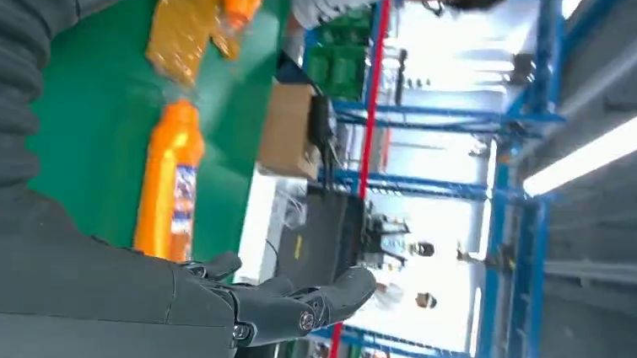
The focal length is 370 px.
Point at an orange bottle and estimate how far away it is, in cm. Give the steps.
Position in the image: (175, 151)
Opposite edges: (145, 176), (196, 182)
Span in pixels = sqrt((196 - 145)^2 + (182 - 176)^2) = 51 px
True span ≈ 7.0 cm
Distance from the camera = focal length * true span / span in pixels = 370 * 7.0 / 51 = 50.8 cm
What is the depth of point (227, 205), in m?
0.799
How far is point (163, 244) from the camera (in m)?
0.490
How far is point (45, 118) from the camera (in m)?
0.369
